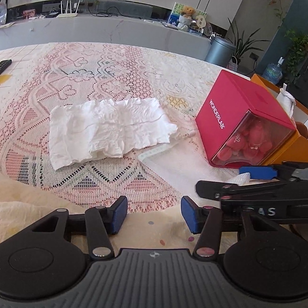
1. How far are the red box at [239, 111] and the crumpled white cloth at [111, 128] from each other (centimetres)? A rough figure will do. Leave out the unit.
18
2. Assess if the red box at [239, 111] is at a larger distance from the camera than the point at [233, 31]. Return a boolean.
False
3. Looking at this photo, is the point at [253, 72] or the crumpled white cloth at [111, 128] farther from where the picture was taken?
point at [253, 72]
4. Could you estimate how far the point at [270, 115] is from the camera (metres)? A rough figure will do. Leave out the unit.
0.21
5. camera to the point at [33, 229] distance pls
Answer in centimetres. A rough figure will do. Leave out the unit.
7
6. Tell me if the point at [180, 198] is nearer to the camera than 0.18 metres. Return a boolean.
False
